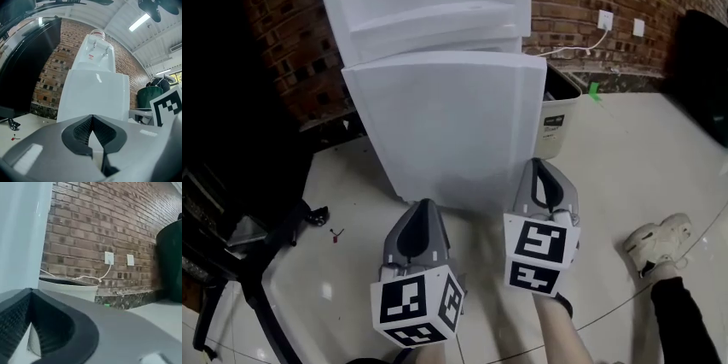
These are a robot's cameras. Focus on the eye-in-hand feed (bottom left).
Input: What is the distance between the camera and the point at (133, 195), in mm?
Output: About 1157 mm
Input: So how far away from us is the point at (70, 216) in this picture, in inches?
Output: About 27.1 in
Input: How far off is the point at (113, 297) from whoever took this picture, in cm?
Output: About 92.4 cm
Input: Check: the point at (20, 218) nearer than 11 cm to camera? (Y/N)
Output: N
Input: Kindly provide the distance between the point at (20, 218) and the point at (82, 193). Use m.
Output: About 0.730 m
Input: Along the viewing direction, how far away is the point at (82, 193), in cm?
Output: About 74.4 cm
